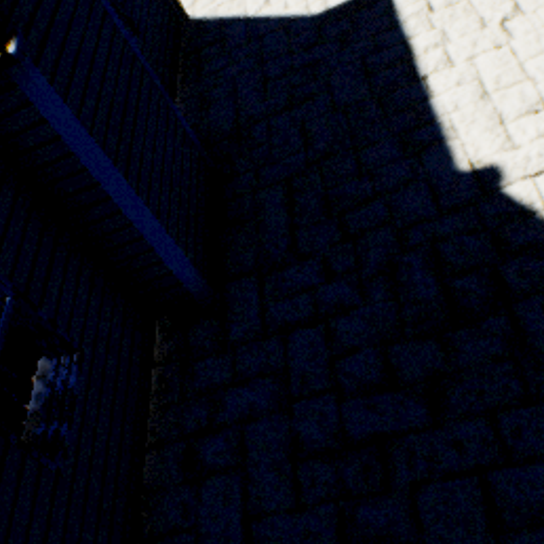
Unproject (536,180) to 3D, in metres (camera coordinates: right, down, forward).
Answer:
(2.16, -0.77, 5.65)

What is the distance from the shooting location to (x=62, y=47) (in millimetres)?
5047

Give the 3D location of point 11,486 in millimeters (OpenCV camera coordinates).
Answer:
(-1572, 1277, 4025)

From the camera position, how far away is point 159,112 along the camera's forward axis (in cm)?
657

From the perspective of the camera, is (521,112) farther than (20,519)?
Yes

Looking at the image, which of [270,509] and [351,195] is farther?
[351,195]

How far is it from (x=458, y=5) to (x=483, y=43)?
0.89 m

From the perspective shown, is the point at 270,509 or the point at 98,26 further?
the point at 98,26

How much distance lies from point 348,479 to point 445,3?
5.64 metres

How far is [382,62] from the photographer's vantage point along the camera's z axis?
298 inches

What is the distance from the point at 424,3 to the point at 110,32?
12.9 ft

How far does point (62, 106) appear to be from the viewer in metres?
4.73

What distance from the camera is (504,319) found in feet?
16.4

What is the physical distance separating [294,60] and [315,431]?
5085mm

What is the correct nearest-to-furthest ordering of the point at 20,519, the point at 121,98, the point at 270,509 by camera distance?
the point at 20,519, the point at 270,509, the point at 121,98

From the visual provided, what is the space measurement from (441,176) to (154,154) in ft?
8.55

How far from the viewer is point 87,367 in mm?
5150

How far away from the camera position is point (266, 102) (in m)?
8.05

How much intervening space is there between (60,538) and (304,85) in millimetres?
5623

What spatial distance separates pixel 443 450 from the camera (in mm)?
4589

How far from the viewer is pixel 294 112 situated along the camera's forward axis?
25.2 ft

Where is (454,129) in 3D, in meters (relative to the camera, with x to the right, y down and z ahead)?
(1.70, -1.36, 6.42)

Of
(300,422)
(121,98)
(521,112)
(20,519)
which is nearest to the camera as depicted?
(20,519)
